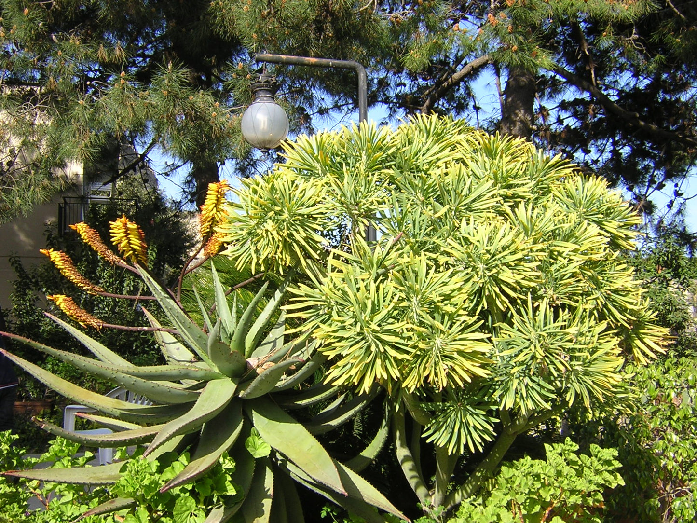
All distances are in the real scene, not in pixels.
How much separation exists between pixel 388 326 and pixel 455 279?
367 mm

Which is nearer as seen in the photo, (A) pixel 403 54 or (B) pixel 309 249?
(B) pixel 309 249

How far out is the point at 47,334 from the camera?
345 inches

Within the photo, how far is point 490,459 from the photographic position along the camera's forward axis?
10.0 feet

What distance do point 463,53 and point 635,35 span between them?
7.26 feet

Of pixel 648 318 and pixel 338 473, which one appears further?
pixel 648 318

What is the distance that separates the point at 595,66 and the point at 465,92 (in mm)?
2310

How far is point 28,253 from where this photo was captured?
42.9 feet

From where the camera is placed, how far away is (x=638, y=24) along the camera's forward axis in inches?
295

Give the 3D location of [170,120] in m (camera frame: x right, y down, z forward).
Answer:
(-2.04, -1.61, 6.97)

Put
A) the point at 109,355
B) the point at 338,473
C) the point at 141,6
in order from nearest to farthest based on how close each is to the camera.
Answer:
the point at 338,473 < the point at 109,355 < the point at 141,6

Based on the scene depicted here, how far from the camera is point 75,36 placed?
7223 millimetres

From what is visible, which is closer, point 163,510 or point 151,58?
point 163,510

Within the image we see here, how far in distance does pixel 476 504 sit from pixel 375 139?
1.85 metres

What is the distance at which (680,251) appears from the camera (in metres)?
7.16

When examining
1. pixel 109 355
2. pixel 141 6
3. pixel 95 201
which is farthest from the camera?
pixel 95 201

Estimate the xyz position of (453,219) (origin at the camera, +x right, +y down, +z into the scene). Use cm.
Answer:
(50, -20, 291)

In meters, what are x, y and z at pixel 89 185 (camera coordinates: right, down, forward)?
(-4.30, -1.27, 10.12)

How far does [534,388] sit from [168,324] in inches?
129

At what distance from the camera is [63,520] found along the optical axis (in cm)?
263

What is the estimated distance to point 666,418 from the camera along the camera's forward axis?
3.53m

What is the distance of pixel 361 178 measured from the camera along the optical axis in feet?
9.78

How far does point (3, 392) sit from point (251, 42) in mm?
4511
